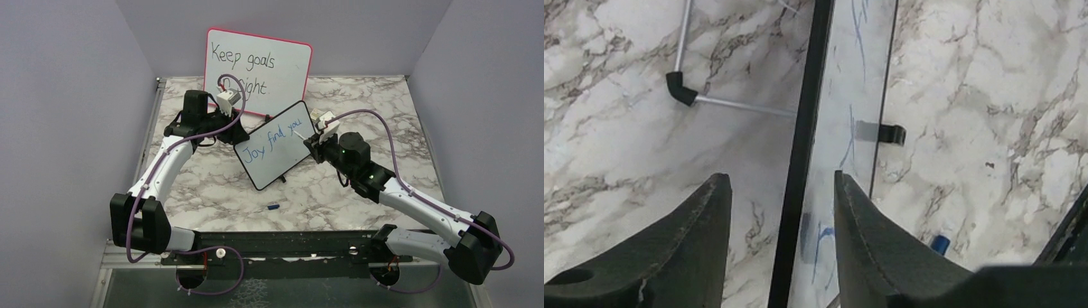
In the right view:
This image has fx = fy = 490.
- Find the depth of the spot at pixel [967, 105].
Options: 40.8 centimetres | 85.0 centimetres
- 40.8 centimetres
